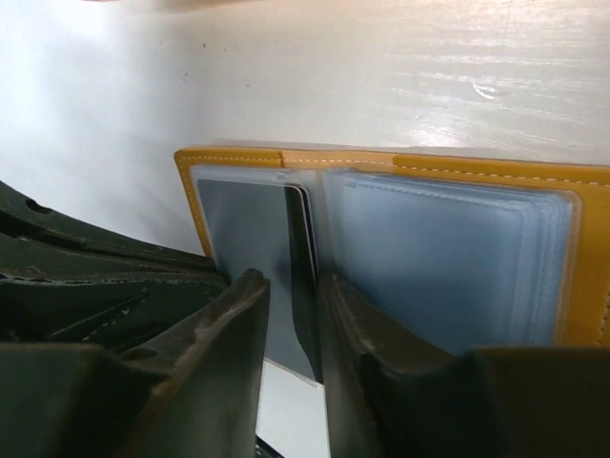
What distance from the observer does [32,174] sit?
32.9 cm

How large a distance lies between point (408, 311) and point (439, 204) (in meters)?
0.037

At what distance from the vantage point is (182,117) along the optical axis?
7.15 inches

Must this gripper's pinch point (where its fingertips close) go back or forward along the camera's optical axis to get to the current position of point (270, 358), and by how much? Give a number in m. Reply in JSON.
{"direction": "forward", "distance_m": 0.042}

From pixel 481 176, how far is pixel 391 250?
0.034 metres

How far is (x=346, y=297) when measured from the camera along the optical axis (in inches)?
4.44

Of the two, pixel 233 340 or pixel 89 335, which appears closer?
pixel 233 340

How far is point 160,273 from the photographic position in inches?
6.36

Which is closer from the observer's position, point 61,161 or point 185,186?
point 185,186

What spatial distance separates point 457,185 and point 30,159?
0.339 m

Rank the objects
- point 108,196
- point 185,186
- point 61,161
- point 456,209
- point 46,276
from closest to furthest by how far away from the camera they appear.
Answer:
point 456,209 < point 46,276 < point 185,186 < point 108,196 < point 61,161

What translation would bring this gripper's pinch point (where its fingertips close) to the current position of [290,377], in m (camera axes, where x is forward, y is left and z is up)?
(0.049, 0.003, -0.054)

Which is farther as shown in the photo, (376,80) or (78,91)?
(78,91)

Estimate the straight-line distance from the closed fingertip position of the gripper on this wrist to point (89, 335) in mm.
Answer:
79

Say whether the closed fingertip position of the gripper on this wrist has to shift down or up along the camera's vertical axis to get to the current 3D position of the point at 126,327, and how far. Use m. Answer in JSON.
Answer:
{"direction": "down", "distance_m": 0.021}

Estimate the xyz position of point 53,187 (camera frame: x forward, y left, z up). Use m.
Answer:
(0.308, 0.191, 0.032)

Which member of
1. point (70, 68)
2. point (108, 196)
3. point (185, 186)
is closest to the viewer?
point (185, 186)

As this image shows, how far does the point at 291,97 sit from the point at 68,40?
161 millimetres

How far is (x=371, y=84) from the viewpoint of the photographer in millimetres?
120

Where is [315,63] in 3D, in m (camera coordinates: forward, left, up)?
(0.130, -0.003, 0.052)

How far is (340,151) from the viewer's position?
134 millimetres

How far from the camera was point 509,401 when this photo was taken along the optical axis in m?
0.031

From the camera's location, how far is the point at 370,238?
13.1 centimetres

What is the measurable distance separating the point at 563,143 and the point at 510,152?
0.012 meters

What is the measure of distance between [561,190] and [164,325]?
0.483 feet

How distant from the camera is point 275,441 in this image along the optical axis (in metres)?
0.230

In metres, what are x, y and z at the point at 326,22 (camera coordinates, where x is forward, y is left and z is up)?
(0.122, -0.006, 0.062)
